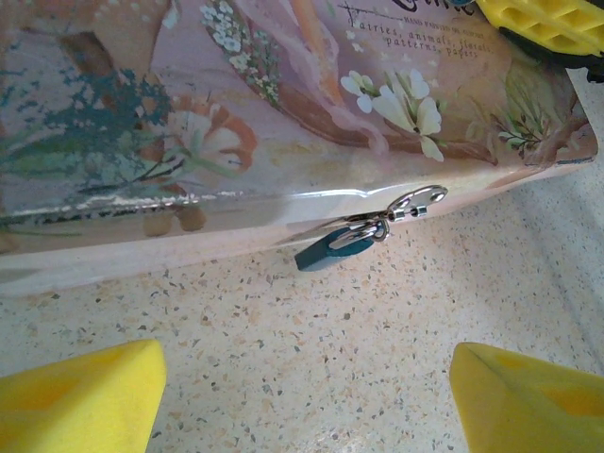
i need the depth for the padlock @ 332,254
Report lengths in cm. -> Approximately 13 centimeters.
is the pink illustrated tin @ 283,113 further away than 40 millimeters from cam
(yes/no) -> yes
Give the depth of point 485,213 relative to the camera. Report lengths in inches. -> Looks like 10 inches.
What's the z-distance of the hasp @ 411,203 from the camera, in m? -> Roughly 0.11 meters from the viewpoint.
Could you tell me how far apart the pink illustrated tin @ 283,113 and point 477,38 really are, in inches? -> Around 4 inches, point to point.
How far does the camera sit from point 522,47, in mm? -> 159 millimeters, roughly.
